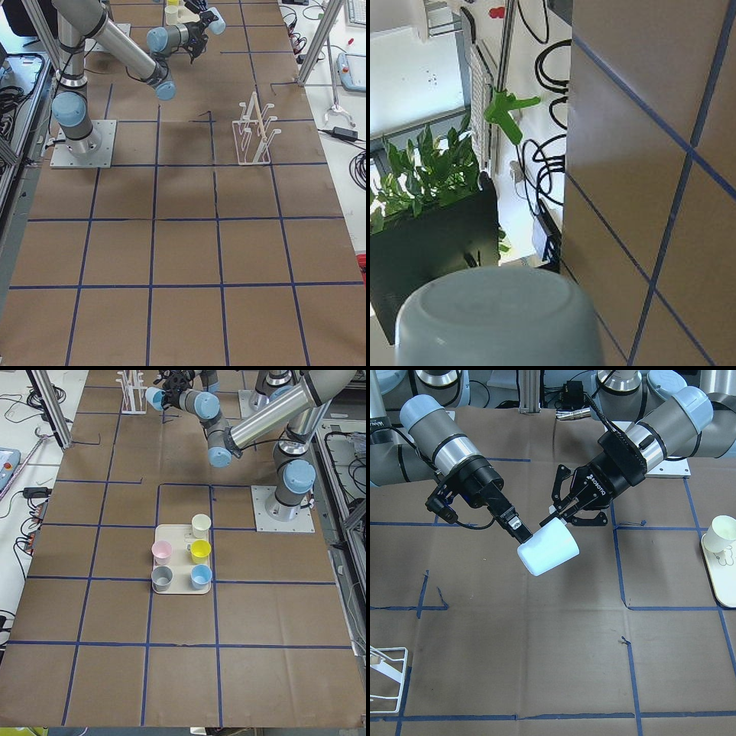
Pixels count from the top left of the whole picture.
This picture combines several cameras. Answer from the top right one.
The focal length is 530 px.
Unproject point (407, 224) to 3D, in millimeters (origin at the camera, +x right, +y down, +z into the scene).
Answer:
(-280, 79, 1001)

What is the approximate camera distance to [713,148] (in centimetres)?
51.3

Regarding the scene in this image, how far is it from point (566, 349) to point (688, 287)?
52.5cm

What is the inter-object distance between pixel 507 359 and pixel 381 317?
1138mm

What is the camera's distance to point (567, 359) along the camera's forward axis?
0.141m

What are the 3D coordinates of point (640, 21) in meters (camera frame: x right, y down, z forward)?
(0.085, -0.160, 0.548)

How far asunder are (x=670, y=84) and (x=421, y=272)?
76.4cm

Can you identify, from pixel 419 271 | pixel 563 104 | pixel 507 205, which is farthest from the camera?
pixel 507 205

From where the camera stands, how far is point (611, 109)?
0.660 metres

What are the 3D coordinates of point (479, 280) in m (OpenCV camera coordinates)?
(-0.022, 0.030, 0.160)

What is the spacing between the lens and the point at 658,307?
723 mm

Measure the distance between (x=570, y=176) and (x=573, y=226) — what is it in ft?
0.336

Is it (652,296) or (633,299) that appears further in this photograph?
(633,299)

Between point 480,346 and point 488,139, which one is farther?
point 488,139

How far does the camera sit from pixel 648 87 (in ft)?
1.884

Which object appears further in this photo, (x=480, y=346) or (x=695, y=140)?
(x=695, y=140)

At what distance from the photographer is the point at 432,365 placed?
137mm

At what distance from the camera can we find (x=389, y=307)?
45.66 inches

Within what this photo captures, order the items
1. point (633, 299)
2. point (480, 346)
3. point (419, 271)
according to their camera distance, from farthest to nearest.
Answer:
point (419, 271) → point (633, 299) → point (480, 346)

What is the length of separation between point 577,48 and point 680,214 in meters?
0.245

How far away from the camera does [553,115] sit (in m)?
0.856

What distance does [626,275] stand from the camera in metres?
0.784

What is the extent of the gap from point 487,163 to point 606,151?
0.869m
